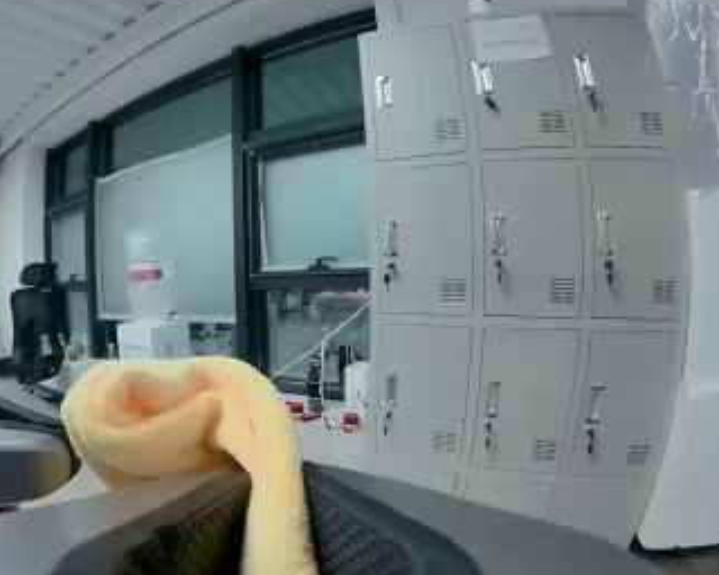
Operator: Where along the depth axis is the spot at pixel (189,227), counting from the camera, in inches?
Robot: Approx. 93.5in
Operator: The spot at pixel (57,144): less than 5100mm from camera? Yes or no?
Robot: Yes
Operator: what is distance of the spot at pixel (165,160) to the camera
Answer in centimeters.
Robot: Approx. 243.4cm
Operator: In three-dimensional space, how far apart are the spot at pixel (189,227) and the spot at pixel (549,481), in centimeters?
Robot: Approx. 259.9cm
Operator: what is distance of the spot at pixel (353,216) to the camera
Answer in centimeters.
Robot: Approx. 203.5cm
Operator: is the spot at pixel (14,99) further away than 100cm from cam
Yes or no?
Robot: Yes
